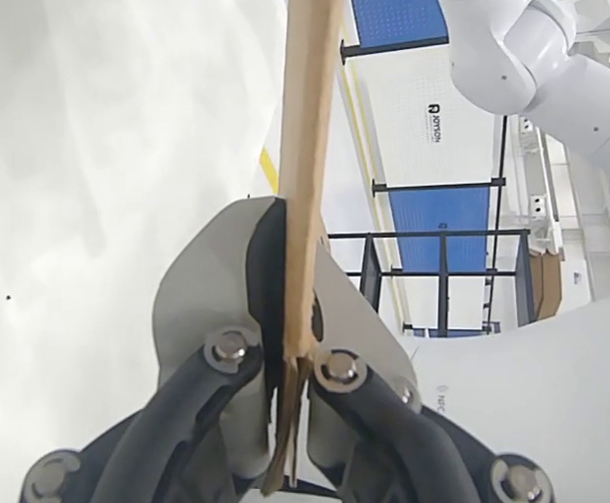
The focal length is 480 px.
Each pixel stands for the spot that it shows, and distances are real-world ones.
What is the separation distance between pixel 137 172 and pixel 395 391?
0.291 metres

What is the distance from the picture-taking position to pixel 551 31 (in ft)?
1.491

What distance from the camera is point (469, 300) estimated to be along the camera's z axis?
3.944 metres

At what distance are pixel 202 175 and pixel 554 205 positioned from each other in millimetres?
5448

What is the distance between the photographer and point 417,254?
3.767 meters

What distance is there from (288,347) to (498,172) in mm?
4066

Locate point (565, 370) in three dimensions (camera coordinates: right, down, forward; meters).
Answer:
(0.223, 0.102, 0.413)

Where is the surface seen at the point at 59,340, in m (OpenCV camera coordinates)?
(-0.137, 0.050, 0.261)

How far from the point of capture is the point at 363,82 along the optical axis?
3.566m

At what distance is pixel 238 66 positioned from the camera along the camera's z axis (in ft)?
1.637

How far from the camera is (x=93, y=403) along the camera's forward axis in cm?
28.8

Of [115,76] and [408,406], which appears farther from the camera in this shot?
[115,76]

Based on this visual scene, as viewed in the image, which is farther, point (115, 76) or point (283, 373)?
point (115, 76)

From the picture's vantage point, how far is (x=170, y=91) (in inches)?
14.66

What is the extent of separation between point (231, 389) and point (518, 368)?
1.386ft

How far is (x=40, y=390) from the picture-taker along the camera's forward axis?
0.247 meters

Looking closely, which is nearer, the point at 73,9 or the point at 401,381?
the point at 401,381

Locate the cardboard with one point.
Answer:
(318,6)
